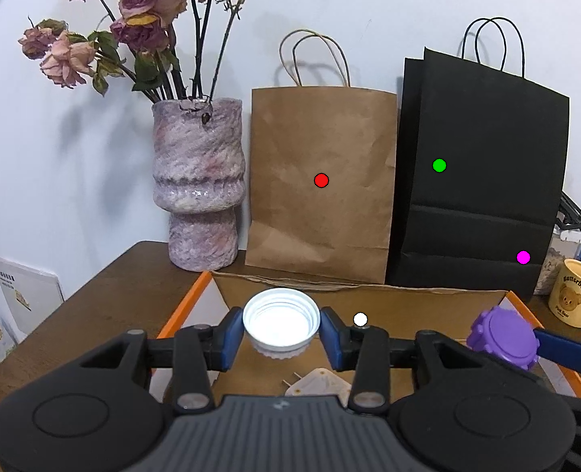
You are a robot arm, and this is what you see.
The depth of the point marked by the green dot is 0.33 m.
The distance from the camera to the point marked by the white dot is 0.30 m.
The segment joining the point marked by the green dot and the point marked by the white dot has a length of 0.21 m.
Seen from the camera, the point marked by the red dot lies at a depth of 0.40 m.
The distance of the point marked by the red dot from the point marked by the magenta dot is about 0.33 m.
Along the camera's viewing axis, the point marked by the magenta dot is 0.35 m out.
